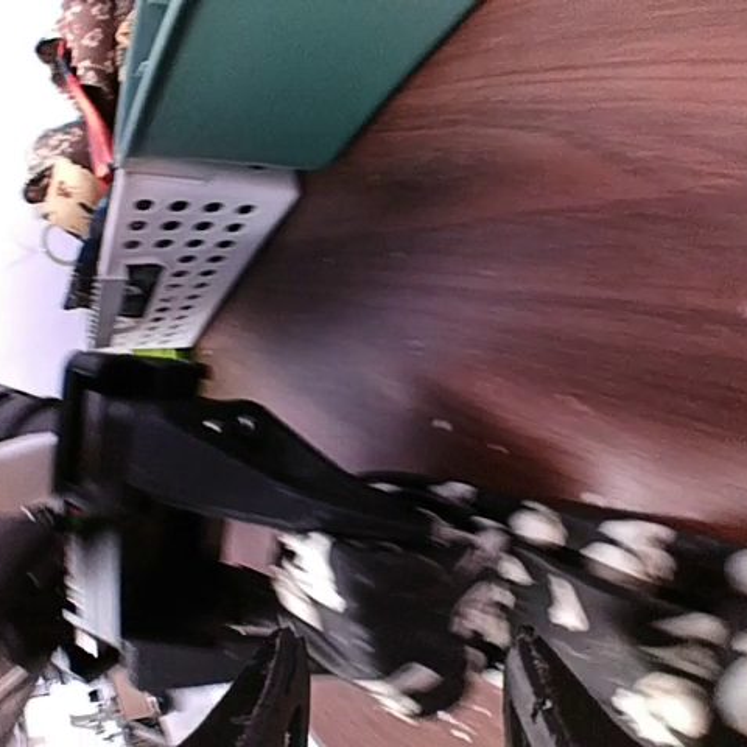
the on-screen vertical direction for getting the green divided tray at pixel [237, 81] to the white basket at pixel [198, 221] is down
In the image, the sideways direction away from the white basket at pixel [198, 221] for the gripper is right.
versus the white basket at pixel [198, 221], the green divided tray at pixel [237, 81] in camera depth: closer
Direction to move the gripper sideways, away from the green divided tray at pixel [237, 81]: right.
